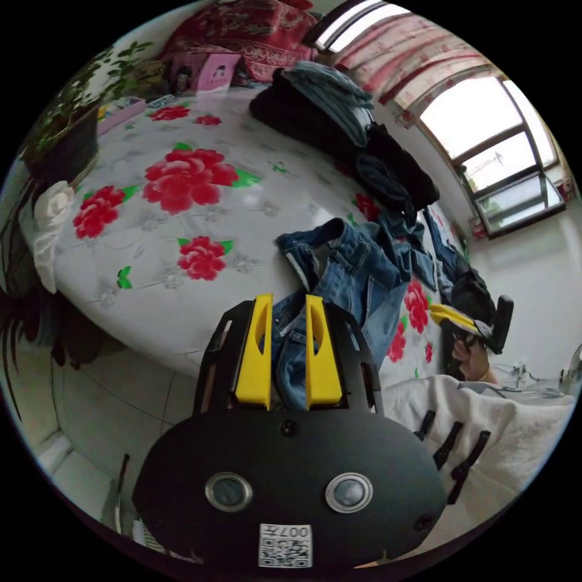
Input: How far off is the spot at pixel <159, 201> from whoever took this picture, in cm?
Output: 22.6 cm
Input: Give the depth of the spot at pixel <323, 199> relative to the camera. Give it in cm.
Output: 40.8 cm
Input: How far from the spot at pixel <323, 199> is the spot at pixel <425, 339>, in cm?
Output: 60.0 cm
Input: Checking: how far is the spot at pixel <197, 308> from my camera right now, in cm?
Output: 22.9 cm
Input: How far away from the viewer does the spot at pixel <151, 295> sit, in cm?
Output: 19.9 cm
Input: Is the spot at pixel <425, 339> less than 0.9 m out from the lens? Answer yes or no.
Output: Yes
